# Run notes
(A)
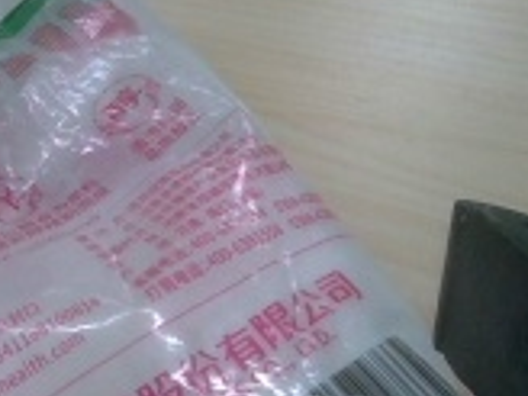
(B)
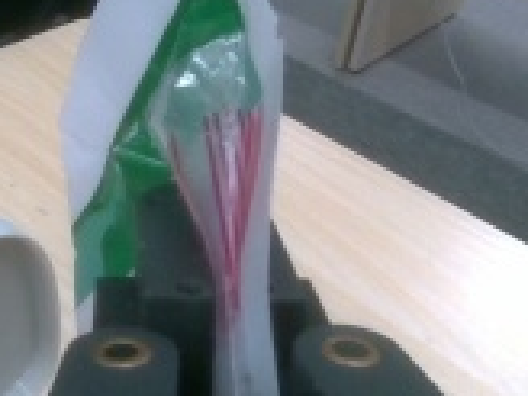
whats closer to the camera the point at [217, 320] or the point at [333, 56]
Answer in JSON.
{"value": "point at [217, 320]"}
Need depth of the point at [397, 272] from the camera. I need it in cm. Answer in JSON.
{"value_cm": 43.7}
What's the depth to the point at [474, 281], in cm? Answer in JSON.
{"value_cm": 44.3}
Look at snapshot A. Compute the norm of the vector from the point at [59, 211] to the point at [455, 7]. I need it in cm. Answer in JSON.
{"value_cm": 20.9}
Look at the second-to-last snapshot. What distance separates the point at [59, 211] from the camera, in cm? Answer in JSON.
{"value_cm": 16.7}
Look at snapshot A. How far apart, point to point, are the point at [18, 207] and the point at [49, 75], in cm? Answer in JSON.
{"value_cm": 4.6}
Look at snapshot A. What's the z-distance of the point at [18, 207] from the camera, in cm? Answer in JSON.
{"value_cm": 17.1}
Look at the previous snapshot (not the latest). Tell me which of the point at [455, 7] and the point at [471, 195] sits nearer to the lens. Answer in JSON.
{"value": "point at [471, 195]"}
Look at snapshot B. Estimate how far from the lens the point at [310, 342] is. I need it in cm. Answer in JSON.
{"value_cm": 7.4}
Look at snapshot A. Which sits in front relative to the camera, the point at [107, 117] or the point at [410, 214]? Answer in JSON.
{"value": "point at [107, 117]"}
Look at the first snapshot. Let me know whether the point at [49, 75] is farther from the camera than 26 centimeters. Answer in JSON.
{"value": false}
